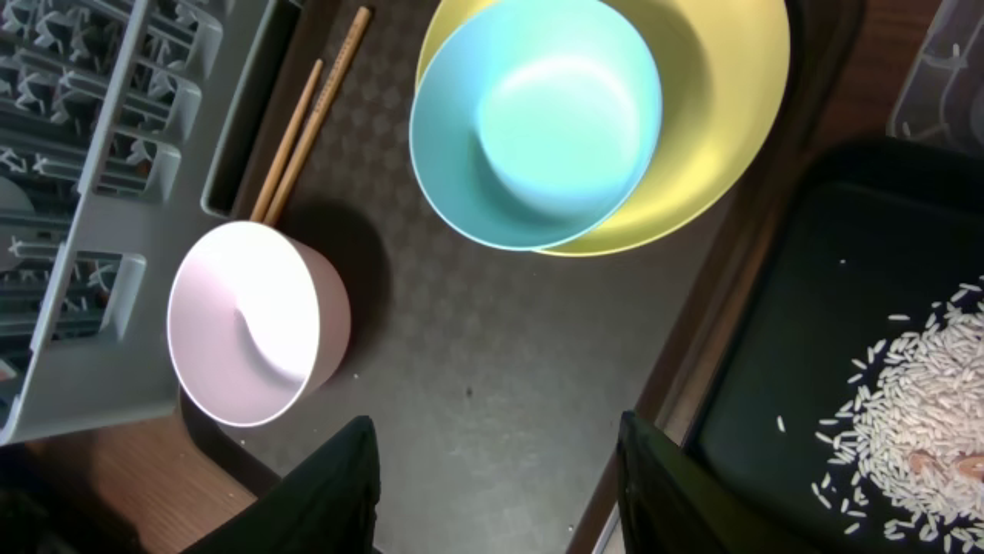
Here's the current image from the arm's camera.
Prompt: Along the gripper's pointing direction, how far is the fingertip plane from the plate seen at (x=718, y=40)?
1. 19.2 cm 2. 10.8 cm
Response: 1.

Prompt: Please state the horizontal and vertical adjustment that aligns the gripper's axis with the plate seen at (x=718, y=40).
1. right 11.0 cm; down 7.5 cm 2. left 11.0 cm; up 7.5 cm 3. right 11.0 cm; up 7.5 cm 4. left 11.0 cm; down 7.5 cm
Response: 3.

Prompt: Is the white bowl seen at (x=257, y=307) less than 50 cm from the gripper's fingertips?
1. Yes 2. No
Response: 1.

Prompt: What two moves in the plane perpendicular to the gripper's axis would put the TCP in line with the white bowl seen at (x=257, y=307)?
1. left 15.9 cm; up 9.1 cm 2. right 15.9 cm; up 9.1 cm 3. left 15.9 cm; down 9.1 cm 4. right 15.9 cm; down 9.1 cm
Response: 3.

